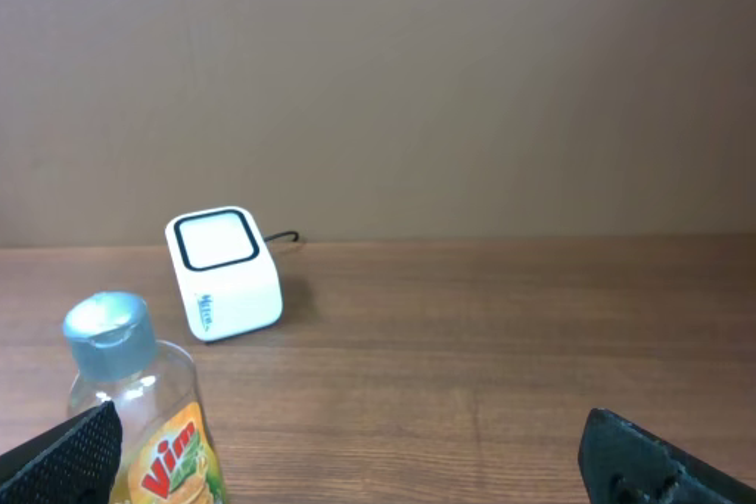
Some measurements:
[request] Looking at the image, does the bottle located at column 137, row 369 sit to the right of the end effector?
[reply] no
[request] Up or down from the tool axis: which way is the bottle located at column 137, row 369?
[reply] down
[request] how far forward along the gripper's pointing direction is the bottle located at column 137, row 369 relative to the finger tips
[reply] 0.082 m
